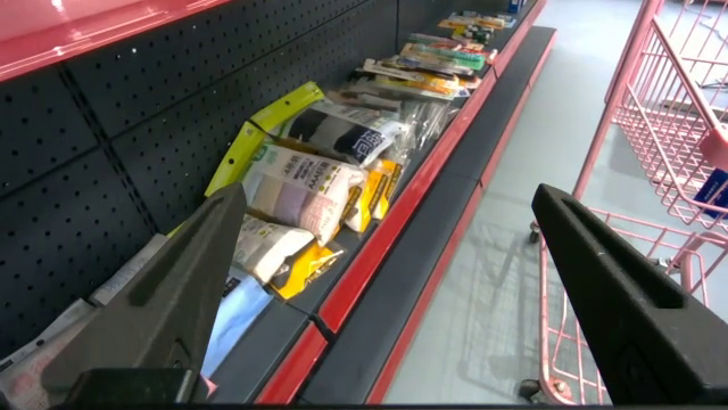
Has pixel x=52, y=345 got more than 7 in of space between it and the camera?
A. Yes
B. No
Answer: A.
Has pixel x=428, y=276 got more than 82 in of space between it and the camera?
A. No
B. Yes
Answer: A.
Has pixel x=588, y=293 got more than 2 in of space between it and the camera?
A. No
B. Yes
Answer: B.
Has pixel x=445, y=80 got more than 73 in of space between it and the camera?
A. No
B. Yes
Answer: A.
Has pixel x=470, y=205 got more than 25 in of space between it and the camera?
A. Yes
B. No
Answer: A.
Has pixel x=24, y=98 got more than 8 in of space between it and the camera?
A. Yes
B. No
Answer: A.
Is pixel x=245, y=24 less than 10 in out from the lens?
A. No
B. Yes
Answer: A.
